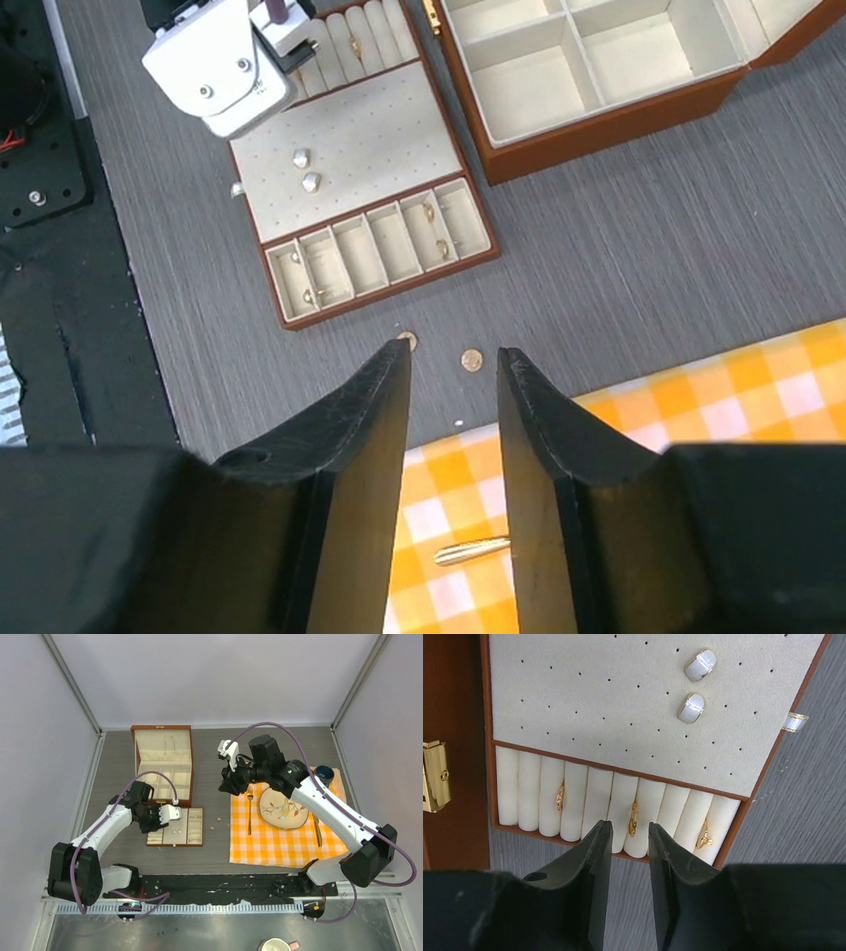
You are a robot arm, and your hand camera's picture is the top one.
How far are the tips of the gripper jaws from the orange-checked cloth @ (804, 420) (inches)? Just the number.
12.6
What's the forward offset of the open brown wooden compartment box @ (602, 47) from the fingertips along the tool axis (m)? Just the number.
0.316
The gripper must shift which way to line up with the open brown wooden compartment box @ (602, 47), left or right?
right
